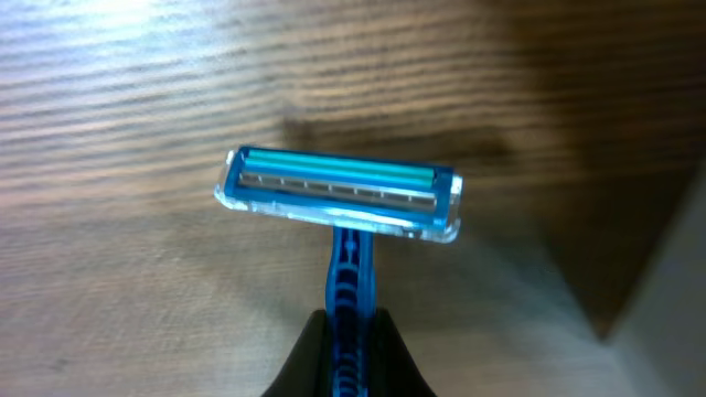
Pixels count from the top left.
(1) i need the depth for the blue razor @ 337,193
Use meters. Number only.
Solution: 0.066
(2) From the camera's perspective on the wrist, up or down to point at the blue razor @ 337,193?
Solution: up
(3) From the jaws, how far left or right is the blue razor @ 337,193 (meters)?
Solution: 0.002 left
